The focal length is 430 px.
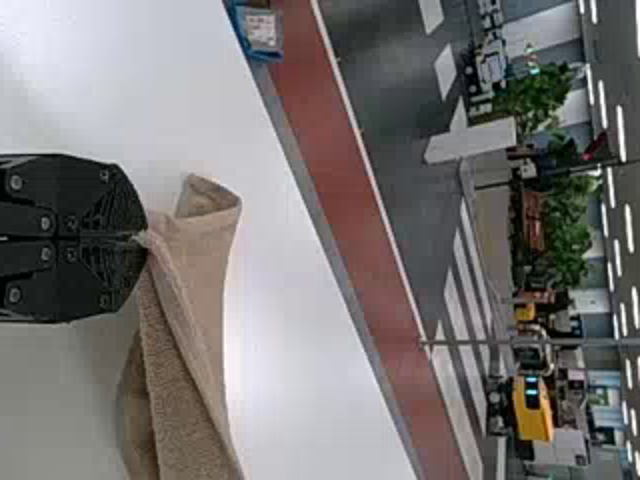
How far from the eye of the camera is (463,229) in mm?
6069

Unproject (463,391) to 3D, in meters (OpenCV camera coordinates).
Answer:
(1.550, 1.650, 4.825)

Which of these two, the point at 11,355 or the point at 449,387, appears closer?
the point at 11,355

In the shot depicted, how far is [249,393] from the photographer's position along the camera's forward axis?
1.425 feet

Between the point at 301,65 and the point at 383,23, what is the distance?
2.058m

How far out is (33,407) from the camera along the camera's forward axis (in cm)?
25.5

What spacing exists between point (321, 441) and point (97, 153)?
1.396 ft

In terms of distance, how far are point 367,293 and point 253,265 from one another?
8.128 feet

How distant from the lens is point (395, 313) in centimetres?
333.4

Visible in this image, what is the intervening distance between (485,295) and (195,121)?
22.826 ft

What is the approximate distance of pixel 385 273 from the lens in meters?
3.240

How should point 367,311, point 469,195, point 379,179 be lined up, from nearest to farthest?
1. point 367,311
2. point 379,179
3. point 469,195

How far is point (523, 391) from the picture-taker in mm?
5805

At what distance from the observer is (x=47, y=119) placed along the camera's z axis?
284 millimetres

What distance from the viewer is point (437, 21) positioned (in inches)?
262.87

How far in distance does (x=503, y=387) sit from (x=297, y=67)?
17.676ft

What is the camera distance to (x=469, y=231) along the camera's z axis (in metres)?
6.417

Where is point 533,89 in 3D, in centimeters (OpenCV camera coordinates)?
(391.9, -279.6, 820.9)

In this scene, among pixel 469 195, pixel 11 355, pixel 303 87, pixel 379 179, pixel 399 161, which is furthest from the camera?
pixel 469 195

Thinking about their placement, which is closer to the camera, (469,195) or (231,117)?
(231,117)

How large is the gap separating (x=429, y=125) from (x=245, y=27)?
370.4 cm

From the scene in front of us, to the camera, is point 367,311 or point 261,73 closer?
point 261,73

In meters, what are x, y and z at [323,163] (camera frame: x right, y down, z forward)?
(0.013, -0.458, 2.583)
